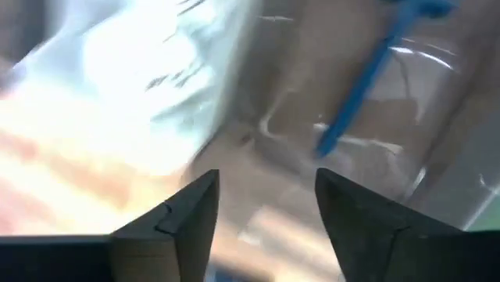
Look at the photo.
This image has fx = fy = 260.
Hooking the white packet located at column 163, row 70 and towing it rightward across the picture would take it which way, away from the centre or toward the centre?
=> toward the centre
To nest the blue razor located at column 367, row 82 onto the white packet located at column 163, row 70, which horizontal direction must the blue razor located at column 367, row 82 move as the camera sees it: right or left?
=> left
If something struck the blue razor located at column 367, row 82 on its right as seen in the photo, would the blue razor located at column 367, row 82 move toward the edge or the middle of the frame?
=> the middle
